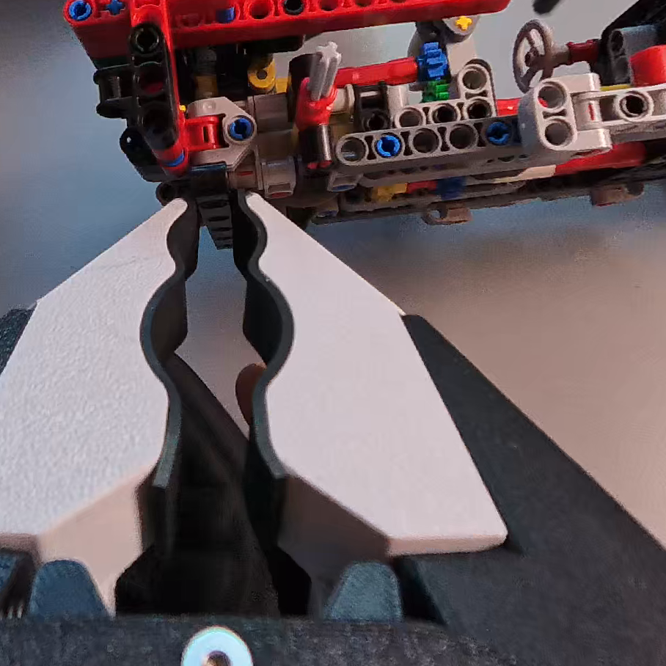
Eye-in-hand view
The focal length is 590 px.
Question: Give me the range from the camera to the surface at (120, 660). Tell me briefly.
Answer: The scene depth at the surface at (120, 660) is 2.0 inches.

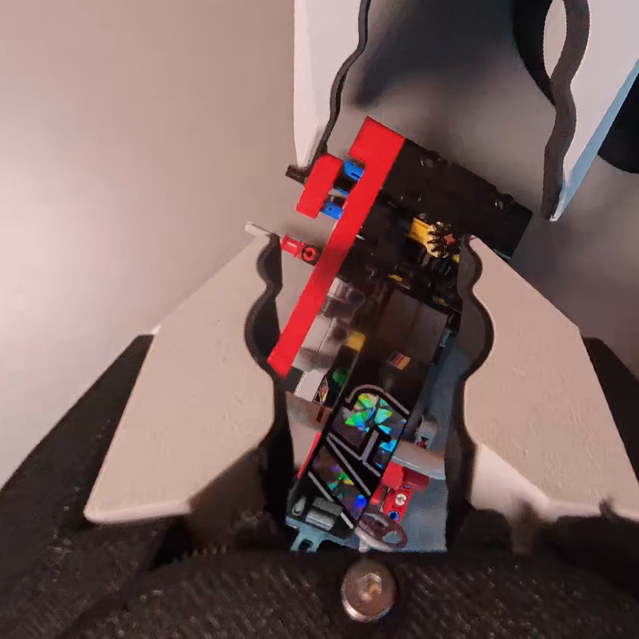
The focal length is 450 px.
Question: Give me the range from the camera to the surface at (110, 68). Tell me briefly.
Answer: The scene depth at the surface at (110, 68) is 7.5 inches.

